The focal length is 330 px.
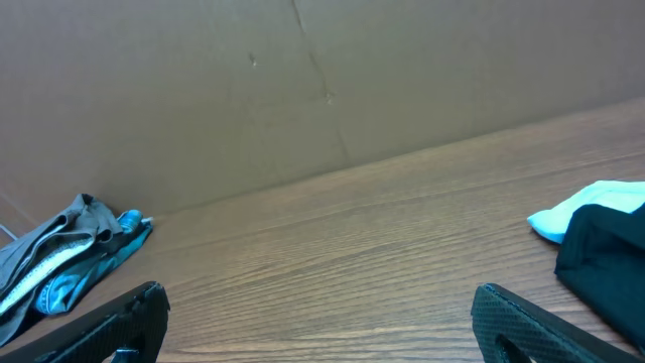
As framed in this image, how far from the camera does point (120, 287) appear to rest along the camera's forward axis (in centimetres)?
53.0

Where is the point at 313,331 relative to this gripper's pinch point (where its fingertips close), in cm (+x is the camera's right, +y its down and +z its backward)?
(-0.5, 11.6, -23.2)

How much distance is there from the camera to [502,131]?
58.0cm

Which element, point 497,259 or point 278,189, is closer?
point 497,259

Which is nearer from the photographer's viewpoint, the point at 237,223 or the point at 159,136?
the point at 237,223

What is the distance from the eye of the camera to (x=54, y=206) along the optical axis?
0.795 metres

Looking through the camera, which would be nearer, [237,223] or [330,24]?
[330,24]

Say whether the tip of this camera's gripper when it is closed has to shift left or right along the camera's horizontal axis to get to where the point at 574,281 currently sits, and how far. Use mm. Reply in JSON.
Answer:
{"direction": "right", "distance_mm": 211}

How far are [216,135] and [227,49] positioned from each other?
0.552 feet

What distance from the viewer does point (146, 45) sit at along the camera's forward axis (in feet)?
1.916

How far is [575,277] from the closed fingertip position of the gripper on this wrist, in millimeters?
279

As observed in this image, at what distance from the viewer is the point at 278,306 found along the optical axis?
1.231ft

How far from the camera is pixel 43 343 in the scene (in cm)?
5.9

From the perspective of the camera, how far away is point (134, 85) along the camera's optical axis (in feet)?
2.041

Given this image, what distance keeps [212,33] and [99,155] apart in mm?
384

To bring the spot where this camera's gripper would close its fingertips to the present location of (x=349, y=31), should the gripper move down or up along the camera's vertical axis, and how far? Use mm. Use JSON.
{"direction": "up", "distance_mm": 282}

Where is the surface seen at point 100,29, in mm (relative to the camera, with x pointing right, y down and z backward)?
(-391, -268, -577)

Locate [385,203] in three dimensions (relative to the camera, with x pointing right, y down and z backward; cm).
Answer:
(10.0, 3.5, -49.6)

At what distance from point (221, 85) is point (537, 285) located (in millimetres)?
562

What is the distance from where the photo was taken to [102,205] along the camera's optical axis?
66.1cm

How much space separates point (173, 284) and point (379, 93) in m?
0.463

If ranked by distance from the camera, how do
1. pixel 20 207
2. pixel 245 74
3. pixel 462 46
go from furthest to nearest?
pixel 20 207
pixel 245 74
pixel 462 46

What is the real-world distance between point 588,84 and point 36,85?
1.015m

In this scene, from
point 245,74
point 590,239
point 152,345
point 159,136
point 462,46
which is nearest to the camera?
point 152,345

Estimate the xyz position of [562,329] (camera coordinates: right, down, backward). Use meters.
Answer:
(0.049, 0.030, -0.065)

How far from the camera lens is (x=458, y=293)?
1.020 ft

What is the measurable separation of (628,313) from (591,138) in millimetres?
337
